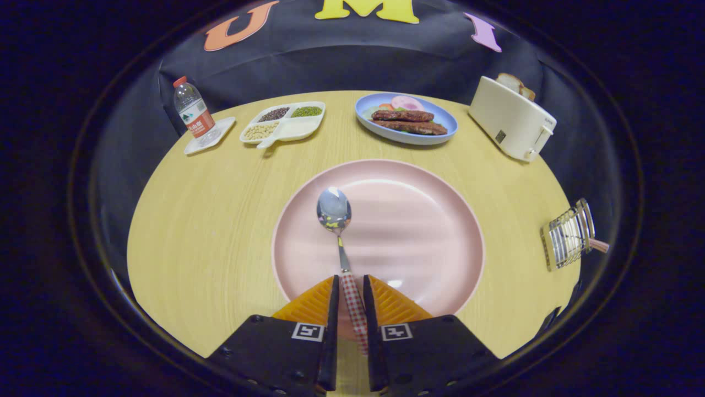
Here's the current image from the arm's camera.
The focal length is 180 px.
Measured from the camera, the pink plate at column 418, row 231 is 18 cm away.
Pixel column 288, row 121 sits 29 cm from the camera.
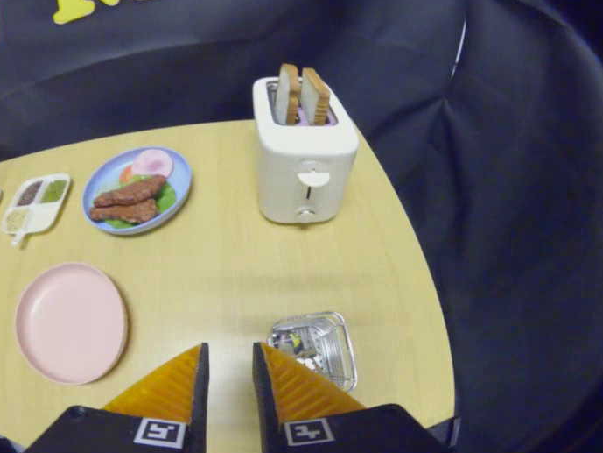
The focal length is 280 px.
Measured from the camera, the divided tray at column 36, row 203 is 37 cm away.
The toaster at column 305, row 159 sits 32 cm from the camera.
